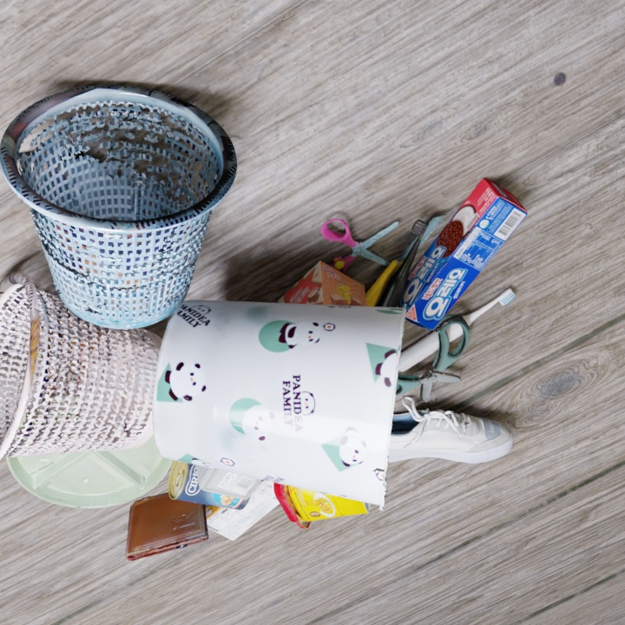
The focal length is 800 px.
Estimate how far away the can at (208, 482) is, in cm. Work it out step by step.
Edges: (168, 478), (251, 495)
Physical size across the line of sight ≈ 12.6 cm
Apparent size = sqrt((251 - 168)^2 + (495 - 478)^2) = 85 px
Depth = focal length * physical size / apparent size = 800 * 12.6 / 85 = 118.6 cm
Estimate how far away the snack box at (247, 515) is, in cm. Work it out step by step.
Edges: (209, 530), (276, 498)
Physical size across the line of sight ≈ 11.8 cm
Apparent size = sqrt((276 - 209)^2 + (530 - 498)^2) = 74 px
Depth = focal length * physical size / apparent size = 800 * 11.8 / 74 = 127.6 cm
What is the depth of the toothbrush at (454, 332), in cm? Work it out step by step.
Edges: (398, 364), (514, 291)
Physical size across the line of sight ≈ 19.6 cm
Apparent size = sqrt((514 - 398)^2 + (364 - 291)^2) = 137 px
Depth = focal length * physical size / apparent size = 800 * 19.6 / 137 = 114.5 cm
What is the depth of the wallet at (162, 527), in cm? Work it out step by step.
Edges: (127, 534), (205, 513)
Physical size across the line of sight ≈ 12.2 cm
Apparent size = sqrt((205 - 127)^2 + (534 - 513)^2) = 81 px
Depth = focal length * physical size / apparent size = 800 * 12.2 / 81 = 120.5 cm
